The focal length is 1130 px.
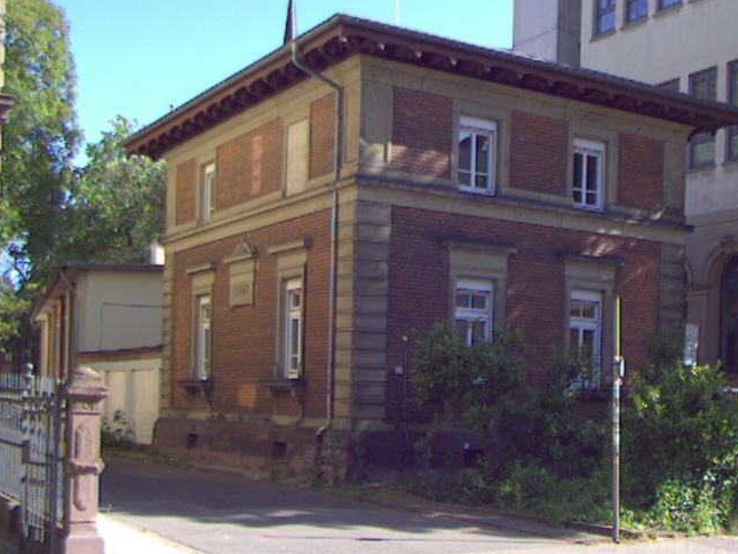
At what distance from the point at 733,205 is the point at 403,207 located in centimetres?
1277

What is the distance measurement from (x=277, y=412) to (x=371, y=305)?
10.8 feet

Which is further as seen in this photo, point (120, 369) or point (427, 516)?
point (120, 369)

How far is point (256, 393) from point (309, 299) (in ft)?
9.25

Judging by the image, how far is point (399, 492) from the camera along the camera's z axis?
16.9 metres

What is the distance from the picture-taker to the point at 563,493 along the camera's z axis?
14678 millimetres

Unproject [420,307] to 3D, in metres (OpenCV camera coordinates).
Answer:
(0.91, 0.52, 19.74)

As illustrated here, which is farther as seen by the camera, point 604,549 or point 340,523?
point 340,523

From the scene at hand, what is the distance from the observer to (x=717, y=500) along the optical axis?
13.9 metres

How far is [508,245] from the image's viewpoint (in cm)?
2056

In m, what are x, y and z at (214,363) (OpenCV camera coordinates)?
(-3.25, 1.78, 24.05)

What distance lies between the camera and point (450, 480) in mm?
17269

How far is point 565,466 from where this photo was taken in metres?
17.1

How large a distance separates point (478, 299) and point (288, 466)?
14.8ft

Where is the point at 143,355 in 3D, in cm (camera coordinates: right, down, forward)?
(-554, 188, 2814)

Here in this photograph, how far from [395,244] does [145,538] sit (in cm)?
936

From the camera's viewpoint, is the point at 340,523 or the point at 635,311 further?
the point at 635,311

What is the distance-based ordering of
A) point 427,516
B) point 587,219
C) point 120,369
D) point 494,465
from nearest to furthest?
point 427,516
point 494,465
point 587,219
point 120,369

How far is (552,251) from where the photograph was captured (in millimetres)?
21176

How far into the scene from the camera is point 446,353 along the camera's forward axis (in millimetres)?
16721

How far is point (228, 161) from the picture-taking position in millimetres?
23937

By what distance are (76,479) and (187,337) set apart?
15700 mm

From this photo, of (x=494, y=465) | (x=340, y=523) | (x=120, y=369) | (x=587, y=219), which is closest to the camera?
(x=340, y=523)
